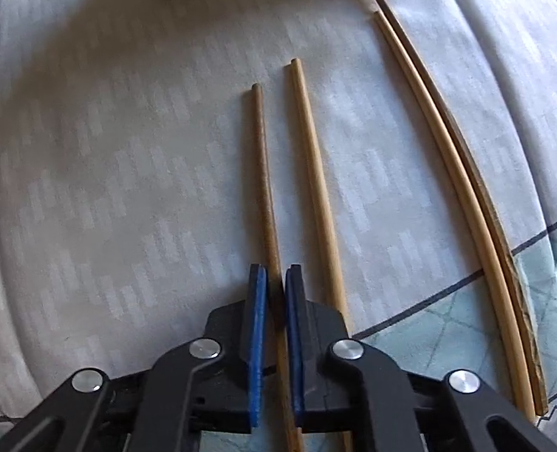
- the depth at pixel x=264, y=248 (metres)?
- It's 0.135 metres away.
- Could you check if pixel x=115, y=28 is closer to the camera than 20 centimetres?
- Yep.
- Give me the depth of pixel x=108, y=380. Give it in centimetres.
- That's 7.0 centimetres.
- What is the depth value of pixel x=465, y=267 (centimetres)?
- About 14.0 centimetres from the camera.
